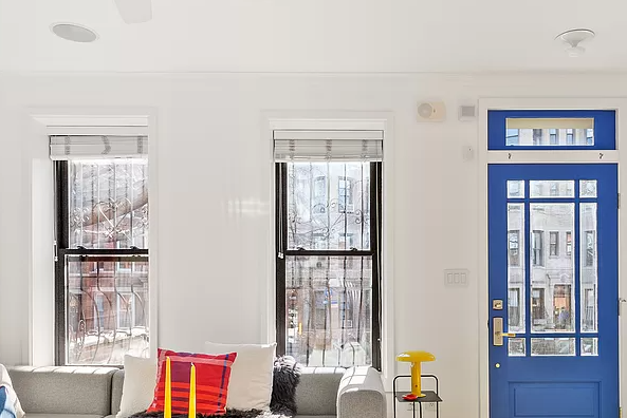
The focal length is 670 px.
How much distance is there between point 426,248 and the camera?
4.51 m

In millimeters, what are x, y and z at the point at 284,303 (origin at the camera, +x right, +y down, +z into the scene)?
(-194, 677, 4753)

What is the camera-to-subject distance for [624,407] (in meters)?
4.26

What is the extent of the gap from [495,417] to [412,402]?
28.0 inches

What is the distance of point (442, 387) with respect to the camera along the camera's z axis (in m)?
4.38

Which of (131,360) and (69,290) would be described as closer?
(131,360)

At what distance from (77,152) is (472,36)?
2.77m

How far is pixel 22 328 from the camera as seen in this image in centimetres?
463

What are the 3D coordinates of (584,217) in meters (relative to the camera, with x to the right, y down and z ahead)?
(1.86, 0.06, 4.46)

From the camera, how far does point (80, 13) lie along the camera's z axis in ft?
12.6

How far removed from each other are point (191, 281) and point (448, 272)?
173 cm

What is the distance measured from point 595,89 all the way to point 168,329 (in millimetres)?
3307

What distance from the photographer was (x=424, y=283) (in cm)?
448

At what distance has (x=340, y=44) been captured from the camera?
415cm

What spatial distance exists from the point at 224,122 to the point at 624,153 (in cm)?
272

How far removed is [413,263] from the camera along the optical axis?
14.8ft

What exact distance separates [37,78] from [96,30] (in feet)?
3.30

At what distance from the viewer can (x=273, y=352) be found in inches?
155

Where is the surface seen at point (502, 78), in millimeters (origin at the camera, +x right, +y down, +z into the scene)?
(1294, -877, 4589)

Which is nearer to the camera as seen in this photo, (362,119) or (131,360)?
(131,360)
